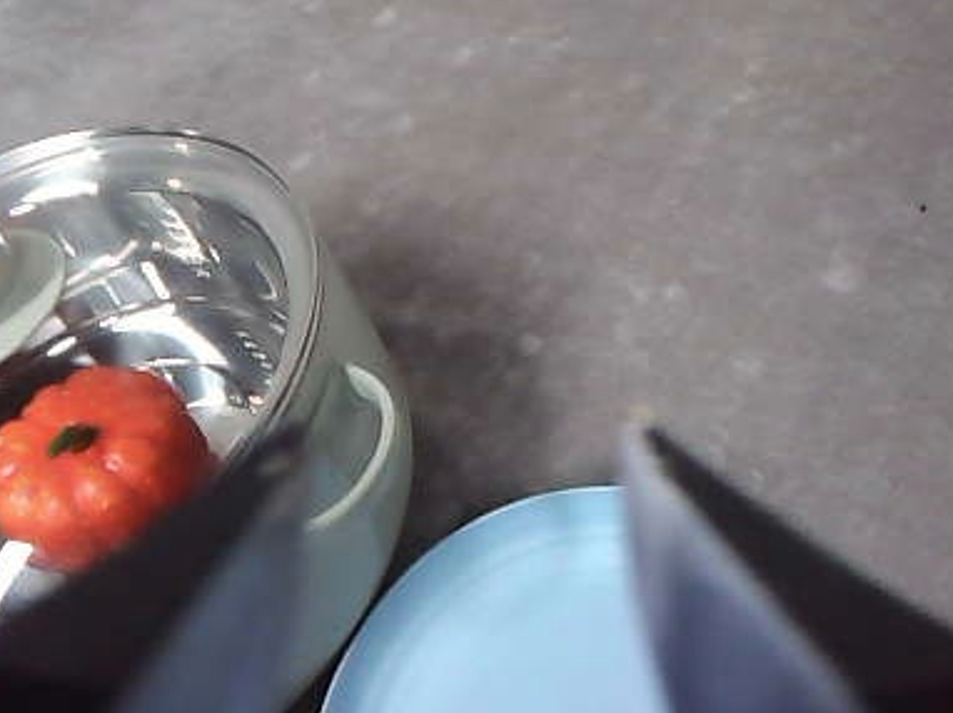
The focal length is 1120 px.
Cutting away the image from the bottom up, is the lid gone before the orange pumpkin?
No

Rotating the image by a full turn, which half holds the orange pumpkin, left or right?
Left

